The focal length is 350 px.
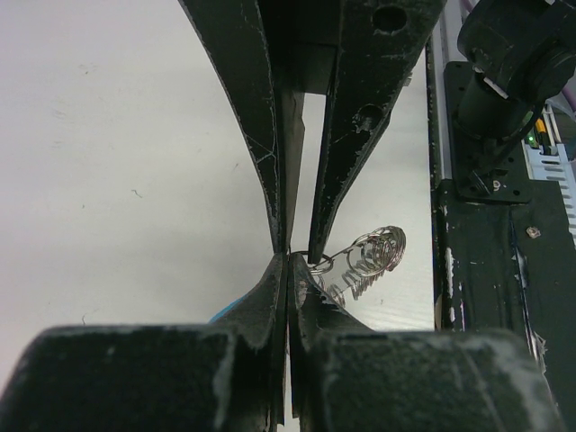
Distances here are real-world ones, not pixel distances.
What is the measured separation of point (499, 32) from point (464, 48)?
0.03m

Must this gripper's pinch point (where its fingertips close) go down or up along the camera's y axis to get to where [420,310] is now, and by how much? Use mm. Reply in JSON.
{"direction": "down", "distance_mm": 62}

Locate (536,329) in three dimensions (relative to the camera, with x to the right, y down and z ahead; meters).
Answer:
(0.197, 0.093, 0.281)

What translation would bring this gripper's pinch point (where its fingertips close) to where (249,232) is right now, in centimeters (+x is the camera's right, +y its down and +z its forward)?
(-4.0, -0.2, 19.5)

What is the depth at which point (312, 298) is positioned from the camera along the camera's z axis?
0.314ft

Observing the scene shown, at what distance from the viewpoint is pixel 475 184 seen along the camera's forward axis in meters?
0.34

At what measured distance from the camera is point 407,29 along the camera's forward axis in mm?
78

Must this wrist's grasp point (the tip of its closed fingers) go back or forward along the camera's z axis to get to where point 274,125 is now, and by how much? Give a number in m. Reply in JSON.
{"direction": "back", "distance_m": 0.035}

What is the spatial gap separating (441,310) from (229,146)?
10.81 inches

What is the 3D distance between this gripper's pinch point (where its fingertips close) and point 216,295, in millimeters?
187

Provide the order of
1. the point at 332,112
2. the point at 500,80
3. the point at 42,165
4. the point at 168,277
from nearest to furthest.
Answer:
the point at 332,112 → the point at 500,80 → the point at 168,277 → the point at 42,165

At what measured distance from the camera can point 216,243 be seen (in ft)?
1.12

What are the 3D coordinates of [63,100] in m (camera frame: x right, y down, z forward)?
(-0.302, -0.151, 0.456)

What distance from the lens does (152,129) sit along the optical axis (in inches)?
16.55

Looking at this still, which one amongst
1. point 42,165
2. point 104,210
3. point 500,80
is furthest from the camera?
point 42,165

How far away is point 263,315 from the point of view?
84 millimetres

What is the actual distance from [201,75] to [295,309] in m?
0.45

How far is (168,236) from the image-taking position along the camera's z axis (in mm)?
348

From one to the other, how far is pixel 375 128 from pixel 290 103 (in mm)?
34

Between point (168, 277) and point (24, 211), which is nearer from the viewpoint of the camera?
point (168, 277)

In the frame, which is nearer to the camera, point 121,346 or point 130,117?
point 121,346

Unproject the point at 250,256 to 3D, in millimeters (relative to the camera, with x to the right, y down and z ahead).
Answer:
(-40, 39, 332)

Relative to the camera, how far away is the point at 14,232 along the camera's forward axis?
362 millimetres

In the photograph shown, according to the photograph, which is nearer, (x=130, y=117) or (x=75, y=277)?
(x=75, y=277)

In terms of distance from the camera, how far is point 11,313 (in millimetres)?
320

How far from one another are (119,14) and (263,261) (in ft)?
1.58

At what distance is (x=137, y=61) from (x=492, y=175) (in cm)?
47.1
